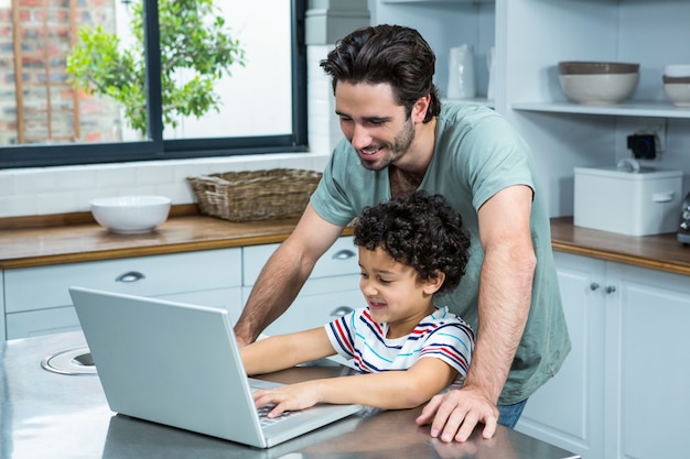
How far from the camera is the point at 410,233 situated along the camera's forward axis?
1.87 m

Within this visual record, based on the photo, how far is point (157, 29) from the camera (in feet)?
14.5

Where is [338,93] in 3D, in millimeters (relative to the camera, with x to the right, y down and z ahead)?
(-12, -276, 2096)

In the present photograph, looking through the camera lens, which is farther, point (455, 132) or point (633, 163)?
point (633, 163)

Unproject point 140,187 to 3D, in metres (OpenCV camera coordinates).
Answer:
(-0.85, -0.17, 4.32)

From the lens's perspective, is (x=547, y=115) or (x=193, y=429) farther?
(x=547, y=115)

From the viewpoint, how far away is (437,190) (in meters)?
2.27

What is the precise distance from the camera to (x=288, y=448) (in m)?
1.57

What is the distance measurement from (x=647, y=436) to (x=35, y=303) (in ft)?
6.86

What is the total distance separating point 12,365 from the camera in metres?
2.05

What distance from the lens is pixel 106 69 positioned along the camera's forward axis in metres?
4.38

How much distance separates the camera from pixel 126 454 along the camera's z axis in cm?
158

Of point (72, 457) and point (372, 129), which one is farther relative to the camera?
point (372, 129)

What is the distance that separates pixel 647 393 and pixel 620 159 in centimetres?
116

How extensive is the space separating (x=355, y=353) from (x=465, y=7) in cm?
290

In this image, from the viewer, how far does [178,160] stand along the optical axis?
14.9ft

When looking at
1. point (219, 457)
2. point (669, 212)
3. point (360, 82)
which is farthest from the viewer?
point (669, 212)

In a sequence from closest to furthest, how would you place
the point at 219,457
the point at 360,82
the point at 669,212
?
the point at 219,457 → the point at 360,82 → the point at 669,212

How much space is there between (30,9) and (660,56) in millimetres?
2495

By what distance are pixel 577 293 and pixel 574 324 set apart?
0.11m

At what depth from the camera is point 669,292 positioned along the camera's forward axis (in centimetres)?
329

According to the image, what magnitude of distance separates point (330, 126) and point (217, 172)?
589mm

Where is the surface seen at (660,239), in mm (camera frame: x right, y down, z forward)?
(1097, 34, 3598)
